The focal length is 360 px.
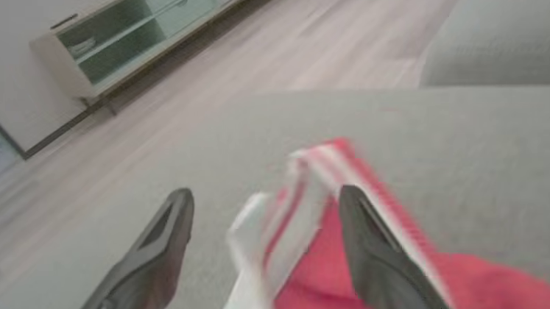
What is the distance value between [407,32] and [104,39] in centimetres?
159.7

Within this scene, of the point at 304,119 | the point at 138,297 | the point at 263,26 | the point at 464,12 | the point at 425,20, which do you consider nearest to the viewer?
the point at 138,297

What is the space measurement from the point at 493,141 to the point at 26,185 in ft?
6.49

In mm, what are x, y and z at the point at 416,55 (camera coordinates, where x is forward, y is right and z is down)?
(1198, 455, -319)

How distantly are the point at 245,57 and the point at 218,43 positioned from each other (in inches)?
22.00

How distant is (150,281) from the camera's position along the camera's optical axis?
7.7cm

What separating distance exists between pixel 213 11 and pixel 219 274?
2387mm

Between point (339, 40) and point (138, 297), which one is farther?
point (339, 40)

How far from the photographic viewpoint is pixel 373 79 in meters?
1.18

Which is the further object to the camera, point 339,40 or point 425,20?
point 339,40

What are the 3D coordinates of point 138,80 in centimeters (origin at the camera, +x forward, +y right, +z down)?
(241.0, -91.7, -49.4)

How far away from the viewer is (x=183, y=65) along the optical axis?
7.473 feet

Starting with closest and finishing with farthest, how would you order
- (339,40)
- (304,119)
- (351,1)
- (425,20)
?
1. (304,119)
2. (425,20)
3. (339,40)
4. (351,1)

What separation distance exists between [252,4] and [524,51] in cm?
273.8

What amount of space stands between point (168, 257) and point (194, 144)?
1.168 ft

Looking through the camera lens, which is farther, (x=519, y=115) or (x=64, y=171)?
(x=64, y=171)

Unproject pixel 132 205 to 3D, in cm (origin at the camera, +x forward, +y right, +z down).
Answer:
(36.8, -14.7, 5.3)

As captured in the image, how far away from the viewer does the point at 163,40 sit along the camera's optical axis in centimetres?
219.0

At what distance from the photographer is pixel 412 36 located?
1.33 meters

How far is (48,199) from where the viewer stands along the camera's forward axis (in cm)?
145.9

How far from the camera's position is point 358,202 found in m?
0.09

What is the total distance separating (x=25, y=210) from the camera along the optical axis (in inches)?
57.49

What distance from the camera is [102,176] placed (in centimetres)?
140.9
